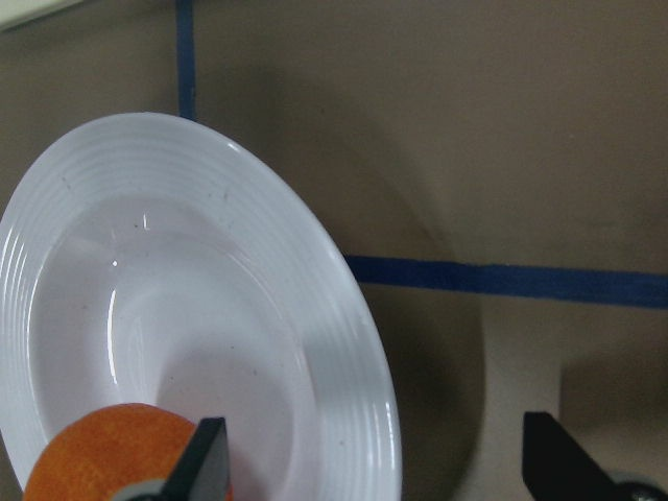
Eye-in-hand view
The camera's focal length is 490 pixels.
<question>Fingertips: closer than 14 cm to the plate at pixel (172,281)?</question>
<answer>Yes.</answer>
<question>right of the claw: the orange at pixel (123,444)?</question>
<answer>No.</answer>
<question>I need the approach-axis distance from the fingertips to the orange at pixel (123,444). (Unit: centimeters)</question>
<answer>1.5 cm.</answer>
